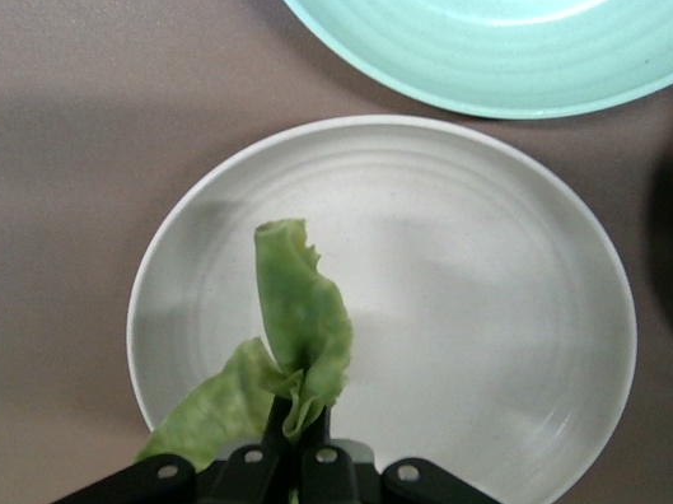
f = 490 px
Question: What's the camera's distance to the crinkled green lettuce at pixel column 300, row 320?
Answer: 148 mm

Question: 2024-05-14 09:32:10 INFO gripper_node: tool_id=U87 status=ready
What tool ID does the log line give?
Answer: U87

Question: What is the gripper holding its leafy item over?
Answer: It is holding it over a white plate.

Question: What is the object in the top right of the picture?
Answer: It is a light turquoise dish, partly cut off by the edge of the picture.

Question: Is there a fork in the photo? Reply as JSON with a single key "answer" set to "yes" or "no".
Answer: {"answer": "no"}

